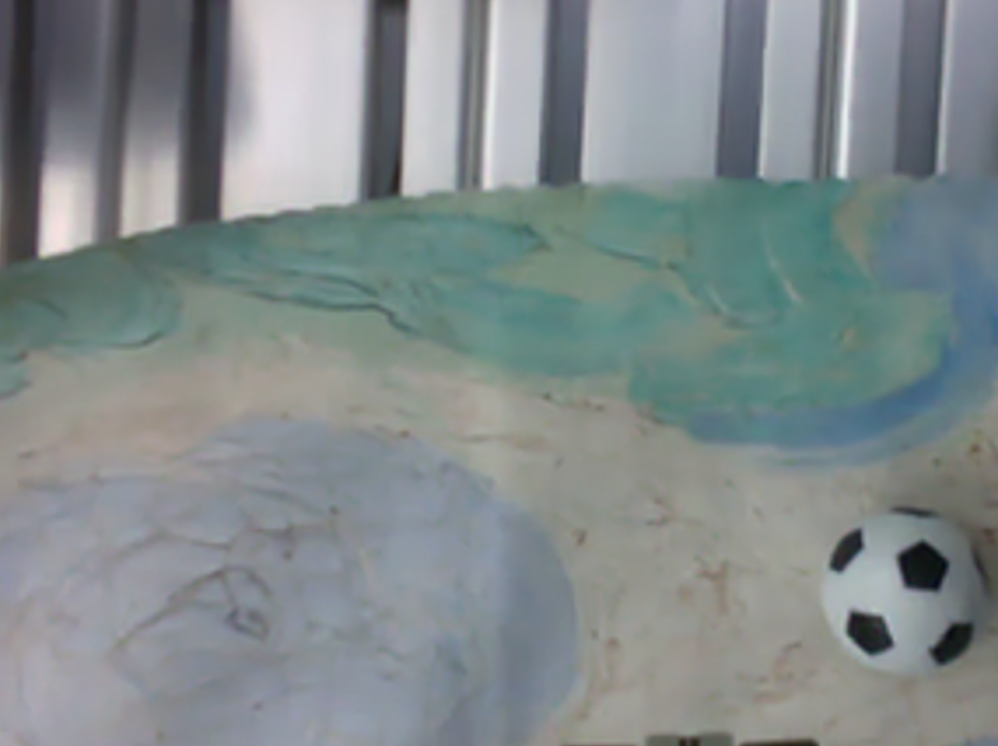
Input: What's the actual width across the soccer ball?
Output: 3.3 cm
